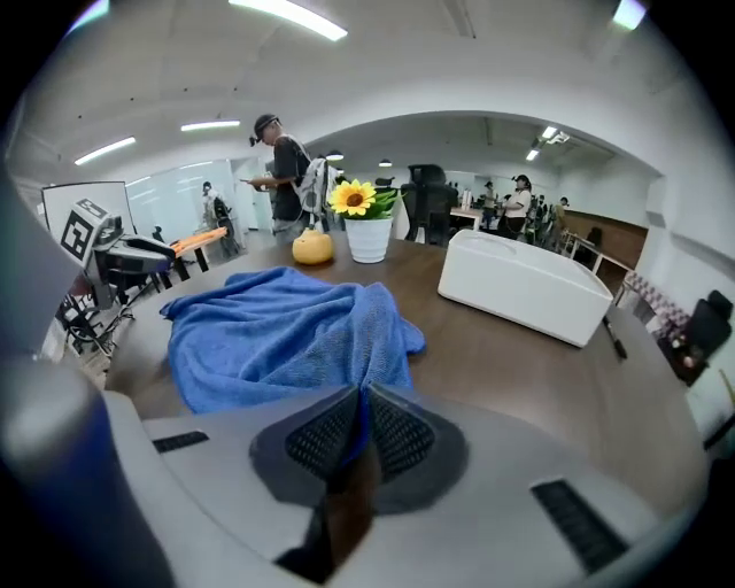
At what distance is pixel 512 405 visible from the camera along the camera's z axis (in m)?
0.115

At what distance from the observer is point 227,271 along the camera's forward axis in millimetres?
386

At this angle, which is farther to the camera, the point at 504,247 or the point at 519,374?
the point at 504,247

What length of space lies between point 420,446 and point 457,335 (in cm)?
16.1

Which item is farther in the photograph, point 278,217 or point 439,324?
point 278,217

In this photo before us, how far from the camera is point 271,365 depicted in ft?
0.462

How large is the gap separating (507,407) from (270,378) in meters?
0.210

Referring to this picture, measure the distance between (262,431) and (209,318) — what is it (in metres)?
0.212

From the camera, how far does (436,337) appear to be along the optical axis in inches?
7.73

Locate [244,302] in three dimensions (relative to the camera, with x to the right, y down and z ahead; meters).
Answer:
(-0.175, 0.005, 0.217)

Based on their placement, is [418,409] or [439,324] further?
[439,324]

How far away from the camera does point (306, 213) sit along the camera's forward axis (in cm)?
122.0

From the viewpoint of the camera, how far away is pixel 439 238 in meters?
1.417

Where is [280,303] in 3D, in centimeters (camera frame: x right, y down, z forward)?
(-11.2, 0.6, 21.1)

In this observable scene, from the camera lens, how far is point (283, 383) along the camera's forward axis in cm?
12.9

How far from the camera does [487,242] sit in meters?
0.249

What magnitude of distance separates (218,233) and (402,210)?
233.1 centimetres
